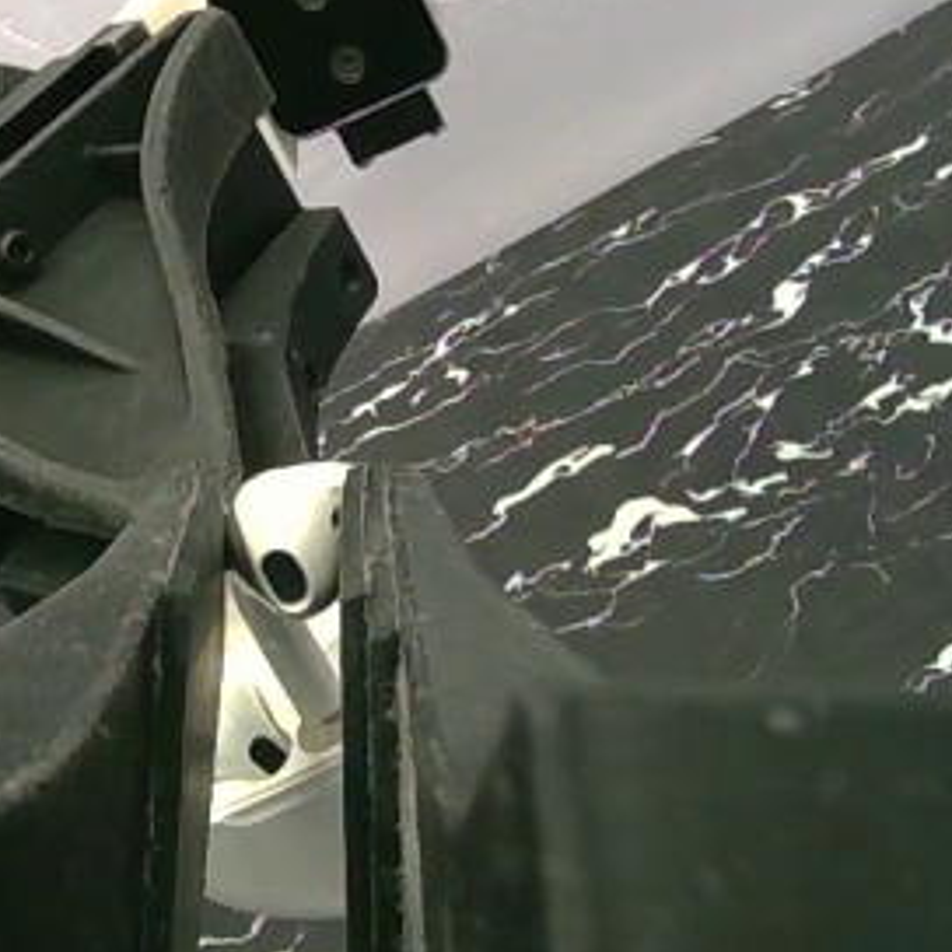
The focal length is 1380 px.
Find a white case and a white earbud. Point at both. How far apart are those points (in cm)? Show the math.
White case: pixel (264, 827), depth ≈ 16.8 cm
White earbud: pixel (299, 540), depth ≈ 15.0 cm
Offset in the image plane ≈ 3.8 cm
Depth offset = 16.8 − 15.0 = 1.8 cm
Straight-line distance = √(offset in the image plane² + depth offset²) = √(3.8² + 1.8²) = 4.2 cm
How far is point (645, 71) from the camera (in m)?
0.744
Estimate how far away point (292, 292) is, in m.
0.250
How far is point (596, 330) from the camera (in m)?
0.615
